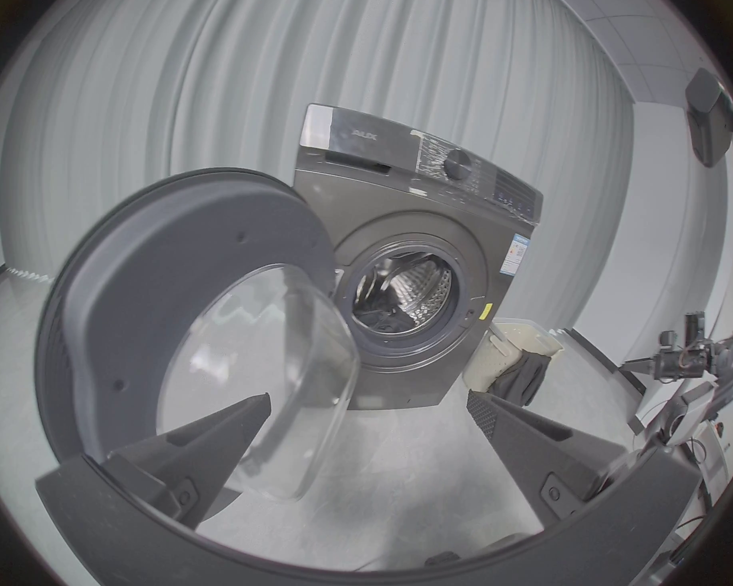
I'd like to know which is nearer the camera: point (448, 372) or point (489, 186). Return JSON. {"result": "point (489, 186)"}
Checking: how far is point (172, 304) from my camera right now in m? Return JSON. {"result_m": 0.098}
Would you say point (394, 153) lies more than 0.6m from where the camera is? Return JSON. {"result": false}
